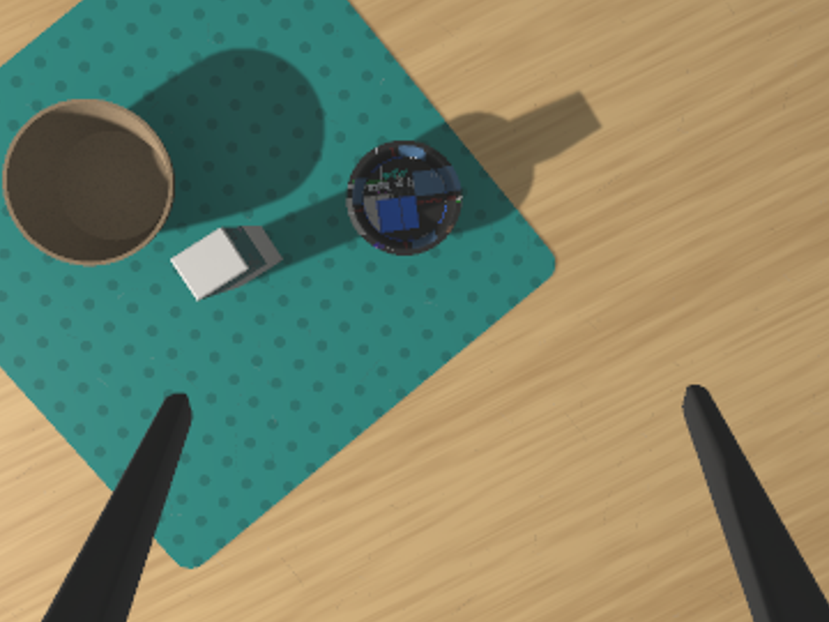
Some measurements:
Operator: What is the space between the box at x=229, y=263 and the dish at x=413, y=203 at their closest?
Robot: 4 centimeters
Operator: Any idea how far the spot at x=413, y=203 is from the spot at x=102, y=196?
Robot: 17 centimeters
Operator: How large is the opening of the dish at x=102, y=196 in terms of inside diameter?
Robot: 8 centimeters
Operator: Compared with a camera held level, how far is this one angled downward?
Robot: 84°
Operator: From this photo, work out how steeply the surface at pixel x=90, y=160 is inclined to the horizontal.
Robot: 0°
